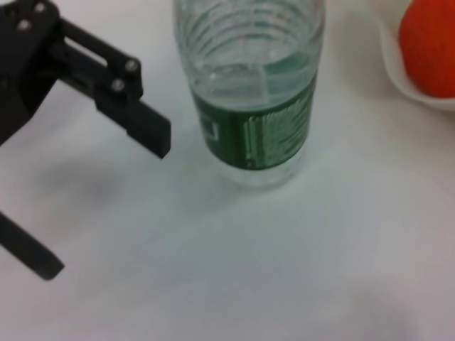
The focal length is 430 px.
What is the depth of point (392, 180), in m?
0.24
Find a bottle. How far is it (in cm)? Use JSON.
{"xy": [250, 52], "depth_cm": 15.7}
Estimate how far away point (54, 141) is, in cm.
27.8
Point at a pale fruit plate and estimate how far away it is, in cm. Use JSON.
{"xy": [386, 13], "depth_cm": 28.1}
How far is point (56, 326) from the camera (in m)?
0.22
